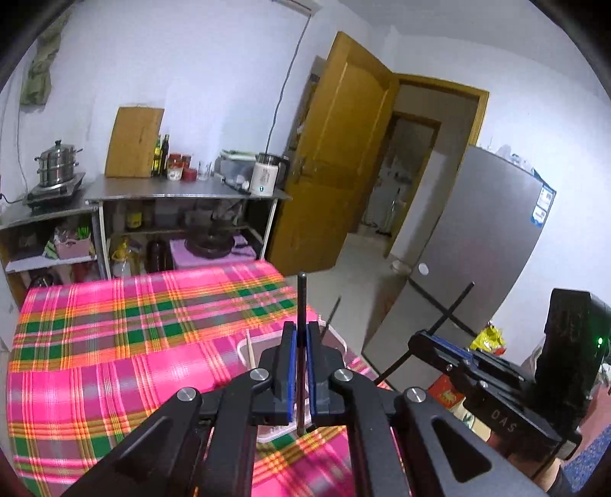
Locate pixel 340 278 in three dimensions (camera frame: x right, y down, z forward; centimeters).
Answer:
(36.0, 10.8, 223.7)

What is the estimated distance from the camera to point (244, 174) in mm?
1377

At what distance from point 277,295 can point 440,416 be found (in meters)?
0.573

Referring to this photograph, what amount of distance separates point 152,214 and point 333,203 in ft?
4.418

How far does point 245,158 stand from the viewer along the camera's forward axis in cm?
130.3

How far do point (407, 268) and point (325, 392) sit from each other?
3067mm

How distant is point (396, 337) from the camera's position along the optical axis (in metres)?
1.239

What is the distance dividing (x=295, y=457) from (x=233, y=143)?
1.696m

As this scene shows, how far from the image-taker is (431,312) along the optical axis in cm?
105.0

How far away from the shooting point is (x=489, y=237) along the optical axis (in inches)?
30.88

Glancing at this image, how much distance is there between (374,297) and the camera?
83.61 inches

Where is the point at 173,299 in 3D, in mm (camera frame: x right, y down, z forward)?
(-296, 74, 476)

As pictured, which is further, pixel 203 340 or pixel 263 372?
pixel 203 340

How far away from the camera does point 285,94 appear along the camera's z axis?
4.558 feet

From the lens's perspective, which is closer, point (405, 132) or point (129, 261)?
point (129, 261)

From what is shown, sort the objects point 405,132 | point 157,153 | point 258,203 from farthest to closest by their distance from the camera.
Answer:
point 405,132
point 258,203
point 157,153

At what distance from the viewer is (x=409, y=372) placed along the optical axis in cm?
118.3

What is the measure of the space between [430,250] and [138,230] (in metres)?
1.671

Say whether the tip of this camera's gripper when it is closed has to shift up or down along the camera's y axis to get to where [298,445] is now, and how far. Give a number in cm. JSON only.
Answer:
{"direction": "down", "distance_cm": 24.3}

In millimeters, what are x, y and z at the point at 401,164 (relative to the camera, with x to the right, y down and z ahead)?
(1614, -1685, 3340)

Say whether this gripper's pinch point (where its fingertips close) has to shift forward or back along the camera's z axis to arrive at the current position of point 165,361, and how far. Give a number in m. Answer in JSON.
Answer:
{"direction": "forward", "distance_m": 0.211}

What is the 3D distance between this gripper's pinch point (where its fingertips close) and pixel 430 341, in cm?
9.9

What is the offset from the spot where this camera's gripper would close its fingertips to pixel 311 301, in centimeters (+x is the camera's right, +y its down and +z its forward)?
(6.9, 22.9, 167.1)

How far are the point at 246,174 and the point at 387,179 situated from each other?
2856mm

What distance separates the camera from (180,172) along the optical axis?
120.3 centimetres

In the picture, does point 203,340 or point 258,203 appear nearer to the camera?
point 203,340

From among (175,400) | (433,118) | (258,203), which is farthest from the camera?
(433,118)
